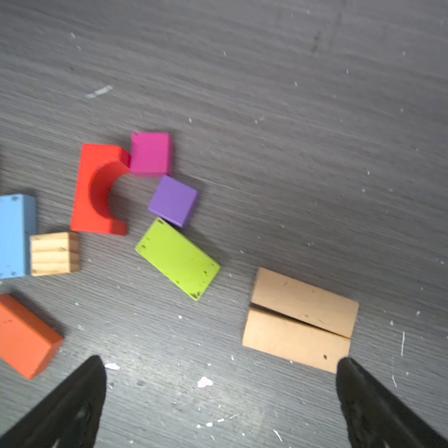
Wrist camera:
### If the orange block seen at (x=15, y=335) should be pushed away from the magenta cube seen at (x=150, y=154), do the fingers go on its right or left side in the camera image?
Right

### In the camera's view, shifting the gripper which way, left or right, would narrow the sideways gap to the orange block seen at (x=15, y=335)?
Left

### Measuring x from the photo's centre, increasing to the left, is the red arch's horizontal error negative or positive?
Positive

